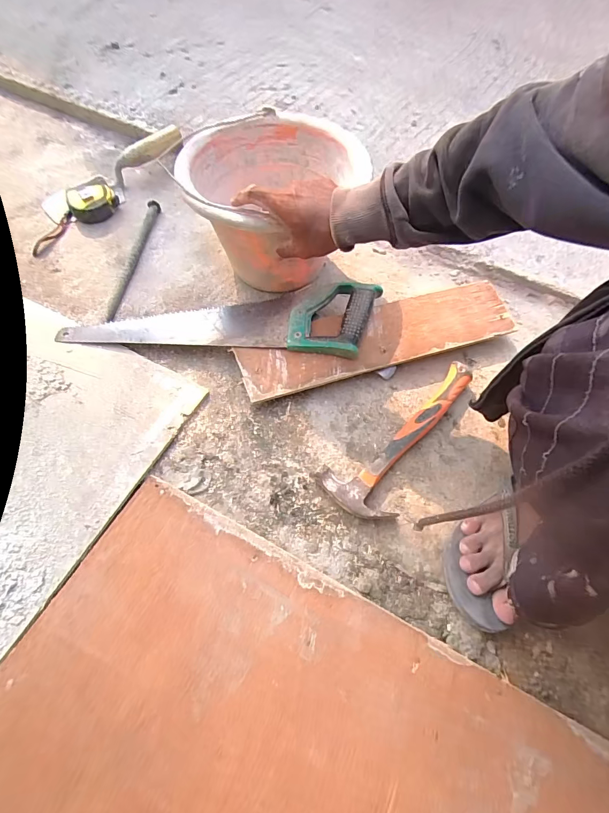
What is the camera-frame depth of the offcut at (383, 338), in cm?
54.5
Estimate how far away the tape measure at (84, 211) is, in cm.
66.0
